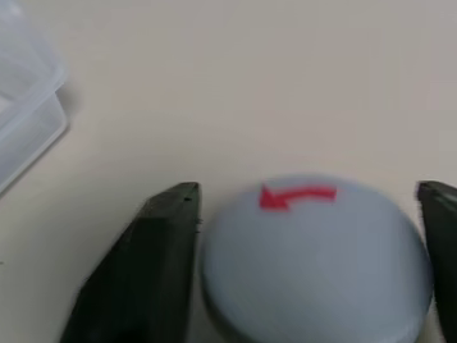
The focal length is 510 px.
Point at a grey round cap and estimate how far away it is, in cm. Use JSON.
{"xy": [316, 274], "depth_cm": 10.3}
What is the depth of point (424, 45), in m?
0.179
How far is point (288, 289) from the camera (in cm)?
10.2
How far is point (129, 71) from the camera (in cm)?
18.4
